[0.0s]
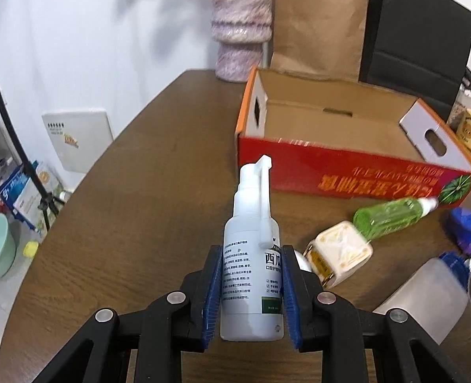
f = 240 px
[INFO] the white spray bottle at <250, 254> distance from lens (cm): 10.2
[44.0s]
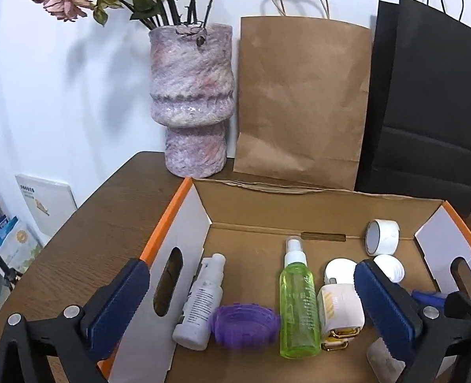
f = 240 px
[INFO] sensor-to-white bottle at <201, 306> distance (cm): 17.7
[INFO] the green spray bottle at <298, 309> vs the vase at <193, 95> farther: vase
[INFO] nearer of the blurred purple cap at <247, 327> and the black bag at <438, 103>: blurred purple cap
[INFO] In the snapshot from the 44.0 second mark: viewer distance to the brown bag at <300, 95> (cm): 32.8
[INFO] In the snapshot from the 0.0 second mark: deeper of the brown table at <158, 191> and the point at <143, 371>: brown table at <158, 191>
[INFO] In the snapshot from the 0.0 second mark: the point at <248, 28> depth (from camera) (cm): 39.7
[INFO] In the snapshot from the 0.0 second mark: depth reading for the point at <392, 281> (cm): 18.2
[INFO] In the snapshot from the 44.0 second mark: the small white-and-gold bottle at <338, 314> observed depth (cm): 15.5
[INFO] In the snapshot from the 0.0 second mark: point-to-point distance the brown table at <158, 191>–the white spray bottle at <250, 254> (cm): 18.8
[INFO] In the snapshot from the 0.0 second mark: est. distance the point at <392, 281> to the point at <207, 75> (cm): 54.3
